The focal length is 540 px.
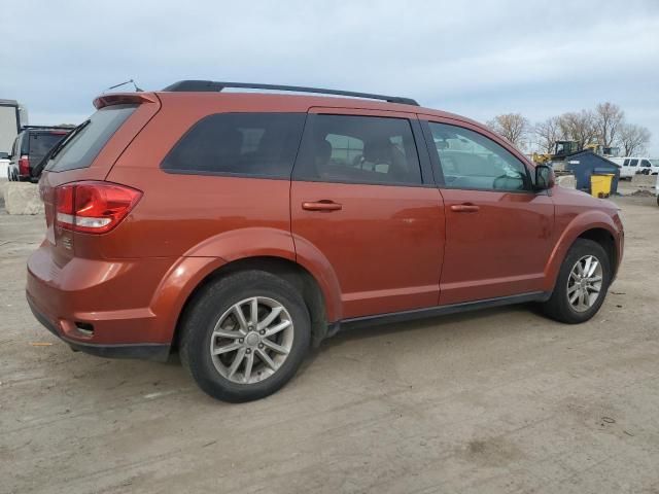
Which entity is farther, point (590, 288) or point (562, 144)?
point (562, 144)

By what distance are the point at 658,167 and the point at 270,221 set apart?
5484 centimetres

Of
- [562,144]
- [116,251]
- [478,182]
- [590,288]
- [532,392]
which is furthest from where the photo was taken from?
[562,144]

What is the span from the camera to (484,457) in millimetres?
2705

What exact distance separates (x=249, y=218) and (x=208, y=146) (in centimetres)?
48

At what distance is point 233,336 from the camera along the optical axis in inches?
122

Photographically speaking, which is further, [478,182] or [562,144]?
[562,144]

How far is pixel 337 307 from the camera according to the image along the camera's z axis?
3447 mm

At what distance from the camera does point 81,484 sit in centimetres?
246

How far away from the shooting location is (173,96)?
308 centimetres

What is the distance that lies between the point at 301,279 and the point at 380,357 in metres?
0.98

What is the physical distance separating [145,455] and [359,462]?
108cm

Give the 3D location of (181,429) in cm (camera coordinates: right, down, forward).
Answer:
(-81, 100, 294)

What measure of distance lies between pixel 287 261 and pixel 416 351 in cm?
139

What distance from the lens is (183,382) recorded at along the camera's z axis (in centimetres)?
351

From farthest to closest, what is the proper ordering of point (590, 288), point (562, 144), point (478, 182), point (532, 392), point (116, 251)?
point (562, 144)
point (590, 288)
point (478, 182)
point (532, 392)
point (116, 251)

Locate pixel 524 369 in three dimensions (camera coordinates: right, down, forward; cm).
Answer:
(137, 86, 377)

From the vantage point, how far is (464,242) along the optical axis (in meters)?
3.91

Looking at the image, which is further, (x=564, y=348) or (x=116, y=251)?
(x=564, y=348)

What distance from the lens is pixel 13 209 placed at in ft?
41.7

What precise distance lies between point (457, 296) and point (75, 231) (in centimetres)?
262

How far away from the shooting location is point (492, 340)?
14.3ft

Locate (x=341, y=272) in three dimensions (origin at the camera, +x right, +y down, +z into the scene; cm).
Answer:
(8, 16, 343)
